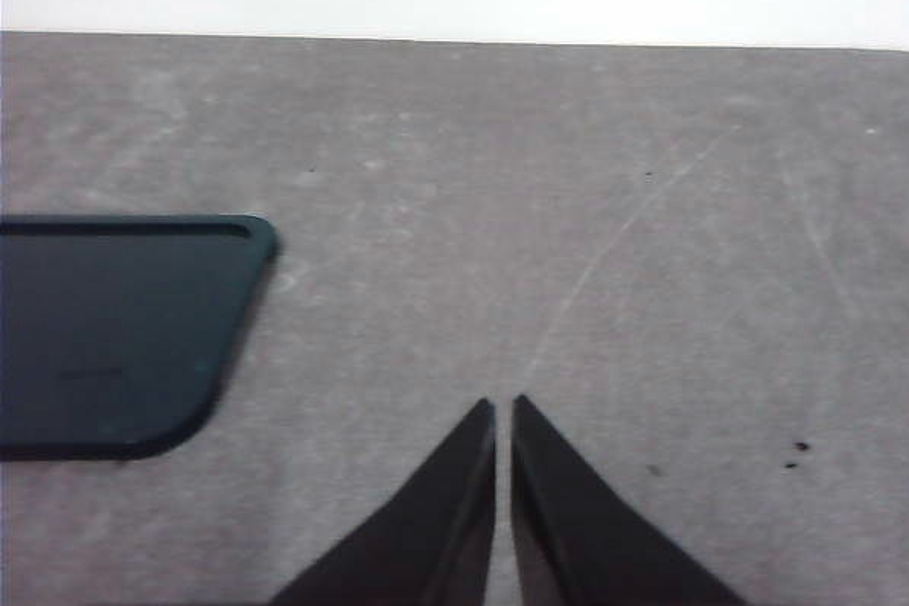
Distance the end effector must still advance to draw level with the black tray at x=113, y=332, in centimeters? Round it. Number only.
17
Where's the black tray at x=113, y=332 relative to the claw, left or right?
left
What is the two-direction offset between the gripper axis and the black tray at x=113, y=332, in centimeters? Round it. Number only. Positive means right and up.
-17, -7
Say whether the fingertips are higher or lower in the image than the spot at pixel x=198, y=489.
higher
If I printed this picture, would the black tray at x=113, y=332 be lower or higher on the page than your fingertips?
higher
